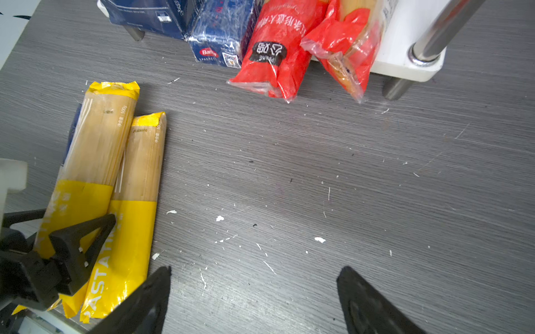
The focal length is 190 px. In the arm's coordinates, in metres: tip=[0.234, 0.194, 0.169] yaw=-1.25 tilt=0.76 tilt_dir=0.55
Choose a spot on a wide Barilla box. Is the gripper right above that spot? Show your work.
Wide Barilla box: at (158, 16)
Spot straight below the gripper: (279, 242)
Error right in the picture ≈ -0.131 m
Error up in the picture ≈ 0.255 m
Picture right, in the arm's axes = (cos(yaw), sin(yaw)) = (cos(-1.25), sin(-1.25)) = (0.315, -0.949)
Picture up, in the arm's axes = (-sin(yaw), cos(yaw)) = (0.949, 0.315)
Move = error right · picture right + error up · picture up = -0.131 · (0.315, -0.949) + 0.255 · (0.949, 0.315) = (0.201, 0.205) m
Goal = tip + move = (0.234, 0.194) + (0.201, 0.205) = (0.435, 0.399) m
Distance to move = √(0.201² + 0.205²) = 0.287 m
Lined up (within 0.02 m)? 0.287 ≥ 0.02, so no
